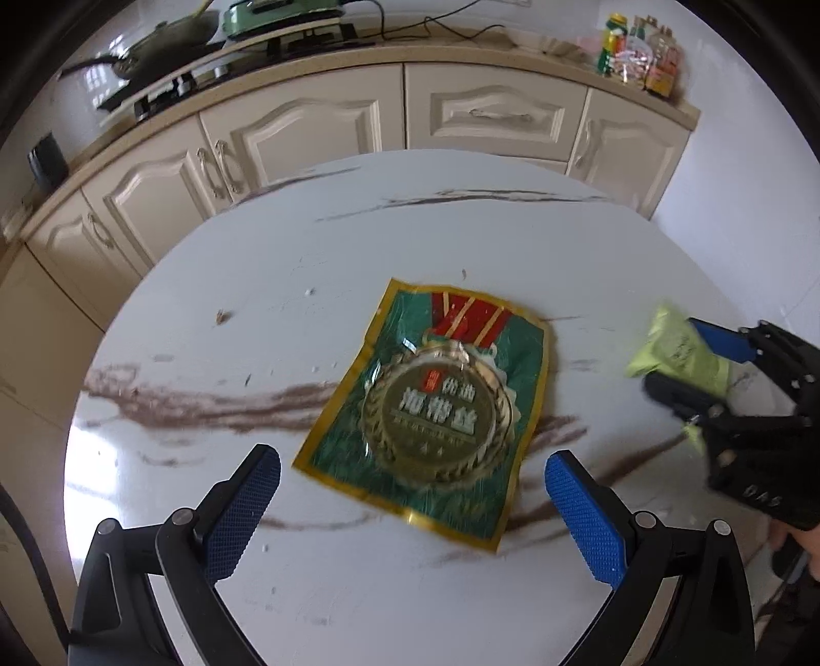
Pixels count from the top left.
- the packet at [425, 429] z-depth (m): 0.18
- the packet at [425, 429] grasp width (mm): 113
